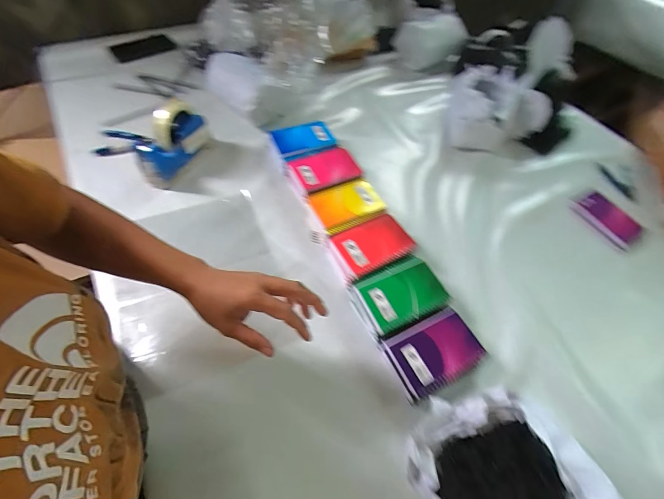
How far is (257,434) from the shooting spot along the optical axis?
1.421 feet

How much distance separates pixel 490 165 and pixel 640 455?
580 millimetres

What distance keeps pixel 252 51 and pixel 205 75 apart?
0.569 feet

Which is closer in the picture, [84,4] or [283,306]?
[283,306]

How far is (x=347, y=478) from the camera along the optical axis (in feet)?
1.335

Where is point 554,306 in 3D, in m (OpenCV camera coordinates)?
(0.424, 0.109, 0.613)

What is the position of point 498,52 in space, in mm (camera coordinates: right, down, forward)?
(479, -565, 923)

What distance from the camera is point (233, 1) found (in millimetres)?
737

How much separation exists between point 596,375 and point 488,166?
1.533 feet

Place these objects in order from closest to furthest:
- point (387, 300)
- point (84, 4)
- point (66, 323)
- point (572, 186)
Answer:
point (66, 323)
point (387, 300)
point (572, 186)
point (84, 4)

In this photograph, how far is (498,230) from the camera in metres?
0.672

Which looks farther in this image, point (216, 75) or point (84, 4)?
point (84, 4)

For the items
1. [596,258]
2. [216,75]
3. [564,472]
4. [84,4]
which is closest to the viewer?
[564,472]

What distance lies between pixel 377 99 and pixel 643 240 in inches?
26.71

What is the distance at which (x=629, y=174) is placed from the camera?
766 mm

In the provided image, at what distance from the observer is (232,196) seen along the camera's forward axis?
2.094ft

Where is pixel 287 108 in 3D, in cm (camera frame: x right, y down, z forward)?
(-11.0, -35.0, 79.7)

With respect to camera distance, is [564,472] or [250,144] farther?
[250,144]

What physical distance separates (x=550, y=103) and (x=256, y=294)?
77.1 cm

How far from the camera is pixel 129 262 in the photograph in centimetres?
35.2

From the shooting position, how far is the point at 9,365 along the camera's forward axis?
18.3cm

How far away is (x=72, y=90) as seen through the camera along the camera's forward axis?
2.662ft

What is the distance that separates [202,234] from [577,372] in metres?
0.698
